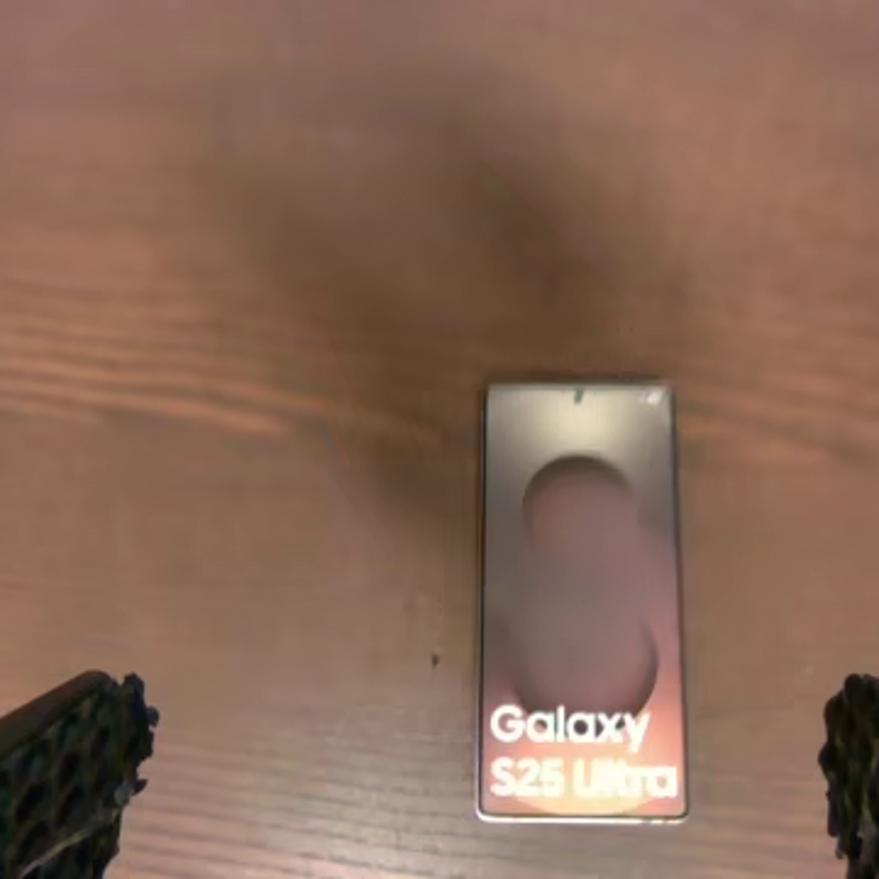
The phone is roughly 7.5 centimetres across.
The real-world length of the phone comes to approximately 16.1 centimetres.
